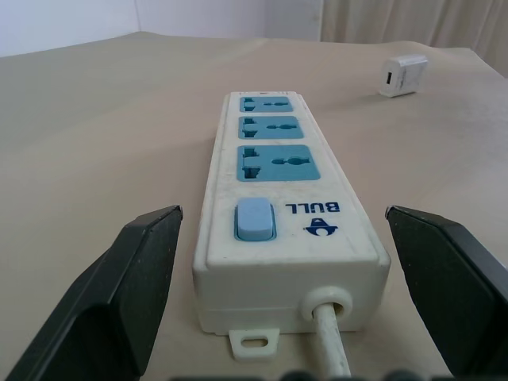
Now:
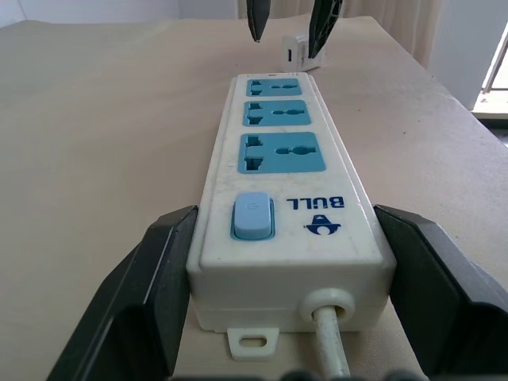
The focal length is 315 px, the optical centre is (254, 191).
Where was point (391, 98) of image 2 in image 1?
[496, 128]
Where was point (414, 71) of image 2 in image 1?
out of view
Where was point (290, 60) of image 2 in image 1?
[388, 83]
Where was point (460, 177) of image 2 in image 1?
out of view
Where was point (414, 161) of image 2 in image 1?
out of view
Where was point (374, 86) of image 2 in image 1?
[476, 114]
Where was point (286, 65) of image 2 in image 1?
[384, 87]
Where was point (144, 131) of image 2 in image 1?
hidden
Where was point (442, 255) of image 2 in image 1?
on the gripper
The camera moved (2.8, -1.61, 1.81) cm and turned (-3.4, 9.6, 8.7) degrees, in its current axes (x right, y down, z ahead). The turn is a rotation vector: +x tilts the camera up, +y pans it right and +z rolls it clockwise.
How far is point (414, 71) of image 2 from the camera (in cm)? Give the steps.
In image 1: out of view, so can't triangulate
Depth ≈ 31.4 cm
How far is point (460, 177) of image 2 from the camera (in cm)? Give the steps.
In image 1: out of view, so can't triangulate
Depth ≈ 16.2 cm
